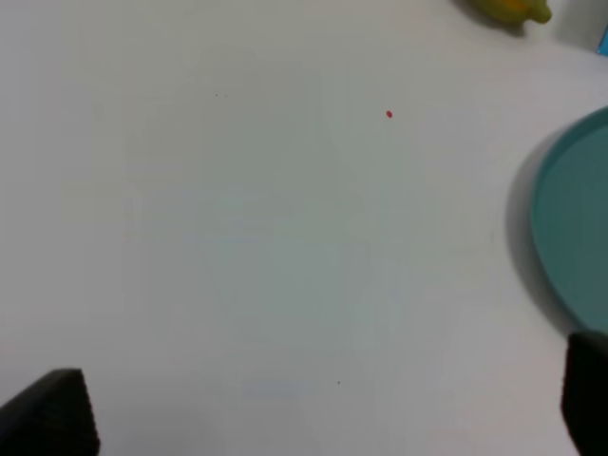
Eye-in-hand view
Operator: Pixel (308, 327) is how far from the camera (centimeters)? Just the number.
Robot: 37.9
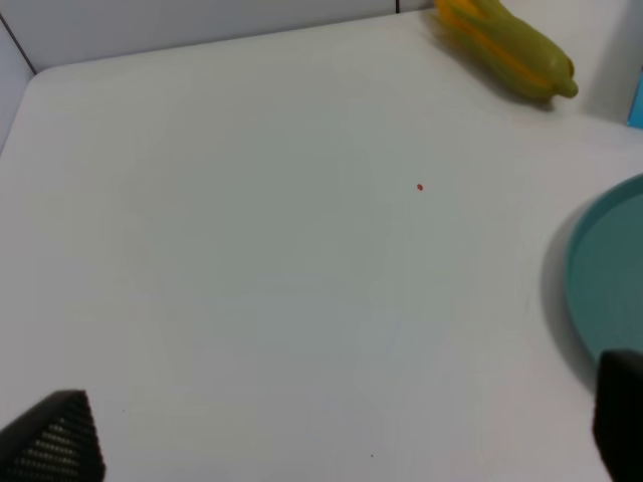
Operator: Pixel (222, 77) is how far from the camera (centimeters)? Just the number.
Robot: 64.8
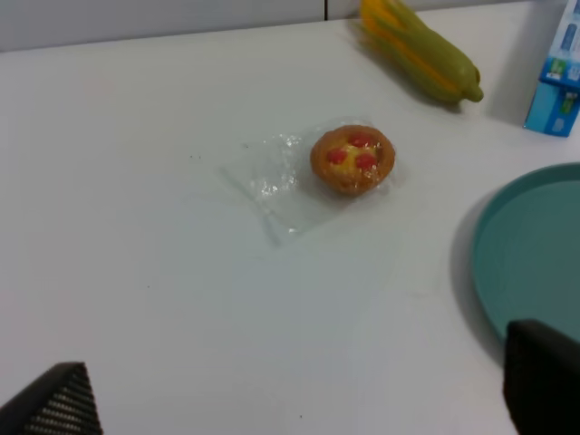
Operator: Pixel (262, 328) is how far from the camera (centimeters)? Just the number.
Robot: 40.6
